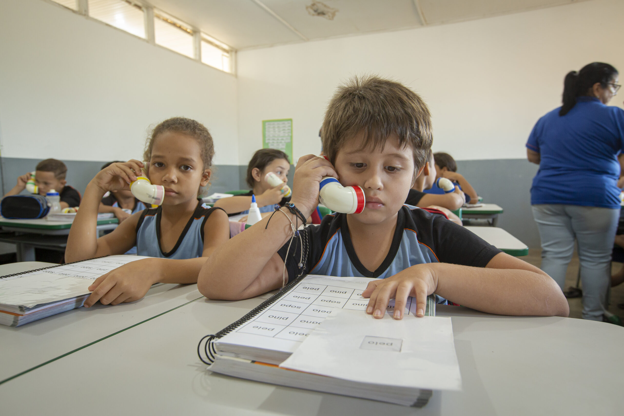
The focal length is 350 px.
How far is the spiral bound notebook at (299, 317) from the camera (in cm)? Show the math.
Edges: (197, 354), (432, 393)
Actual size: about 31.4 cm
Size in the image = sqrt((432 - 197)^2 + (393 - 354)^2) = 238 px
Distance from the camera = focal length * actual size / size in the image = 350 * 31.4 / 238 = 46.2 cm
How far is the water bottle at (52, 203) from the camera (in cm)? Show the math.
Edges: (52, 189), (47, 219)
Actual size: about 22.2 cm
Size in the image = sqrt((52 - 47)^2 + (219 - 189)^2) = 30 px
Distance from the camera = focal length * actual size / size in the image = 350 * 22.2 / 30 = 259.0 cm
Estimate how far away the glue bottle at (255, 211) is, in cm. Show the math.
Edges: (254, 194), (248, 224)
Actual size: about 13.6 cm
Size in the image = sqrt((254 - 248)^2 + (224 - 194)^2) = 31 px
Distance from the camera = focal length * actual size / size in the image = 350 * 13.6 / 31 = 153.5 cm
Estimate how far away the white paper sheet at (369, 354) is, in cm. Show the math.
Edges: (279, 364), (460, 380)
Actual size: about 22.1 cm
Size in the image = sqrt((460 - 279)^2 + (380 - 364)^2) = 182 px
Distance from the camera = focal length * actual size / size in the image = 350 * 22.1 / 182 = 42.5 cm
